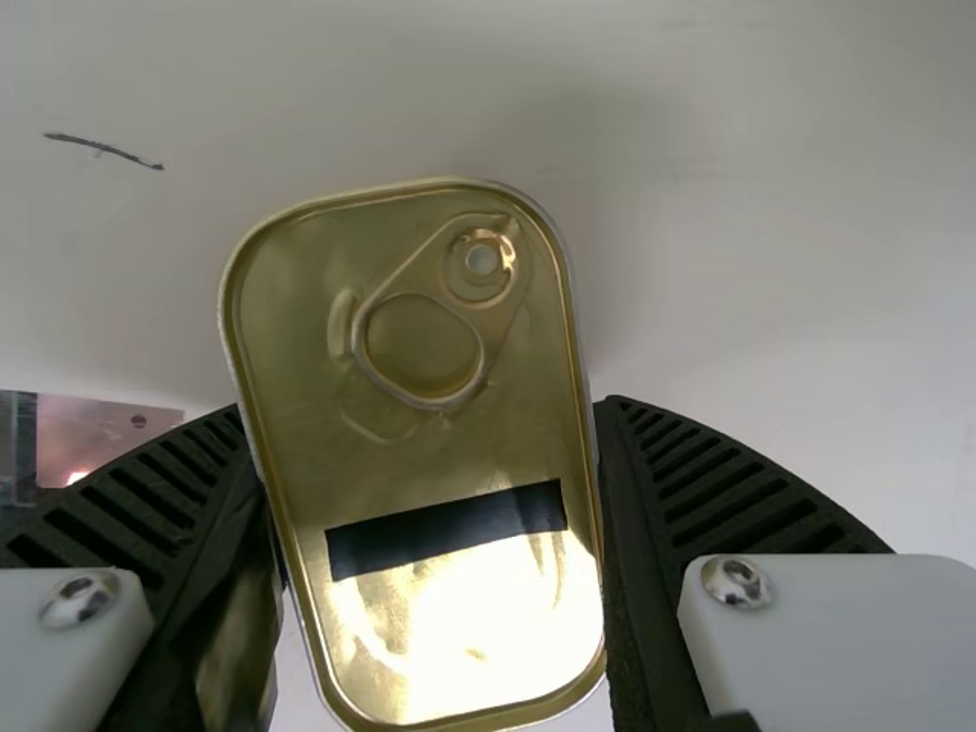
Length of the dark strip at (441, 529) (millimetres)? 41 mm
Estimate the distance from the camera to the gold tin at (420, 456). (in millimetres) 99 mm
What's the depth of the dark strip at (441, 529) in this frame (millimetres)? 101 mm
